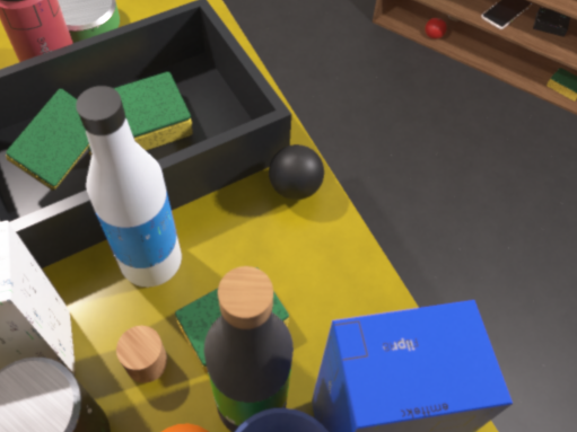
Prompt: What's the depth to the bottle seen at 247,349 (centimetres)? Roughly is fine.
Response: The estimated depth of the bottle seen at 247,349 from the camera is 37 centimeters.

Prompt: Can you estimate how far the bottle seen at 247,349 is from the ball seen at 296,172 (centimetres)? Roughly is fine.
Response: The bottle seen at 247,349 lies at a distance from the ball seen at 296,172 of about 26 centimeters.

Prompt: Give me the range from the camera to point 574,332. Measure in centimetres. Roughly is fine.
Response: Point 574,332 lies at roughly 151 centimeters from the camera.

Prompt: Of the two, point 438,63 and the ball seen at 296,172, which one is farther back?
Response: Between point 438,63 and the ball seen at 296,172, the object deeper in the scene is point 438,63.

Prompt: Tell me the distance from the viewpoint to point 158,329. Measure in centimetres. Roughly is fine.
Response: Looking through the camera, point 158,329 is about 56 centimeters away.

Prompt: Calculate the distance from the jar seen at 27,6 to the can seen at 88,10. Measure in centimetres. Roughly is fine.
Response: The direct distance between the jar seen at 27,6 and the can seen at 88,10 works out to 13 centimeters.

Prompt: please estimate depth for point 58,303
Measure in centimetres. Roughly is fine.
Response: Point 58,303 sits 53 centimeters from the camera.

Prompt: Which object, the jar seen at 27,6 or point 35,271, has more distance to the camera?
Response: Between the jar seen at 27,6 and point 35,271, the more distant from the lens is the jar seen at 27,6.

